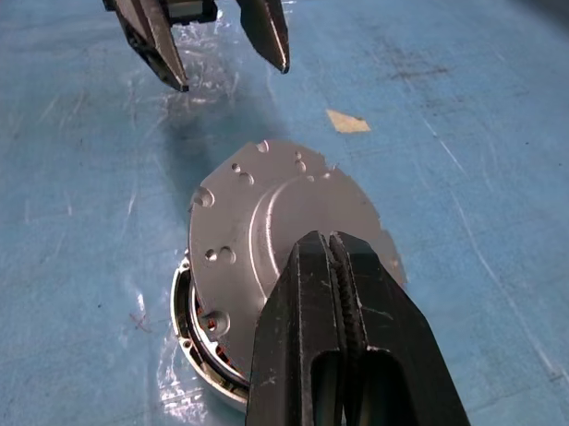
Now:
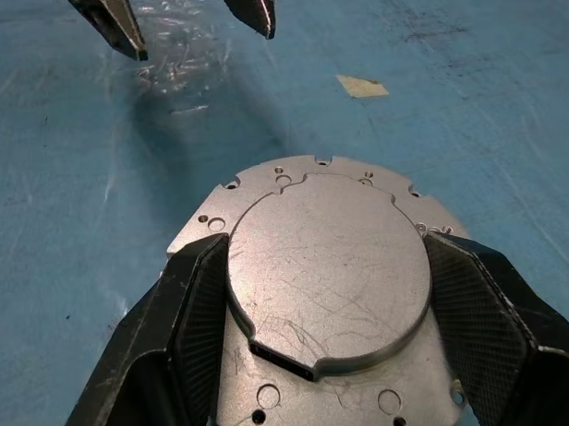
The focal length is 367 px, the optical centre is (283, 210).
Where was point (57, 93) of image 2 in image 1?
[91, 118]
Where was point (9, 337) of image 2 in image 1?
[56, 317]
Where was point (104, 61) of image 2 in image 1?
[131, 89]
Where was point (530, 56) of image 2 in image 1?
[500, 99]
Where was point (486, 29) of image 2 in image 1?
[465, 71]
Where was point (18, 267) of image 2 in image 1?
[61, 265]
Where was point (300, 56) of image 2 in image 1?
[298, 91]
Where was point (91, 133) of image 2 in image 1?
[118, 155]
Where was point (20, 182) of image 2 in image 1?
[62, 195]
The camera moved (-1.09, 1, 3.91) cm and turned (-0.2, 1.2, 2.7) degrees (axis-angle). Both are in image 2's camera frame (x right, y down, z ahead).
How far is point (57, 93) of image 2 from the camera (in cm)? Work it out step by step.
In image 1: (91, 118)
Lens distortion: small
Corrected for the turn = (91, 118) rotated by (0.2, -1.2, -2.7) degrees = (77, 125)
Shift in y = 125 - 93 = 32 px
Pixels from centre = 125 - 210 = -85 px
Depth = (focal length * move down - pixels from centre * move ahead) / shift = (367 * 1 - (-85) * 3.91) / 32 = (367 - (-332.35)) / 32 = 699.35 / 32 = 21.9 cm
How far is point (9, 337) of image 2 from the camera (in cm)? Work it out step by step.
In image 1: (56, 317)
Lens distortion: small
Corrected for the turn = (56, 317) rotated by (0.2, -1.2, -2.7) degrees = (51, 328)
Shift in x = 51 - 9 = 42 px
Pixels from centre = 51 - 283 = -232 px
Depth = (focal length * move right - pixels from centre * move ahead) / shift = (367 * (-1.09) - (-232) * 3.91) / 42 = (-400.03 - (-907.12)) / 42 = 507.09 / 42 = 12.1 cm
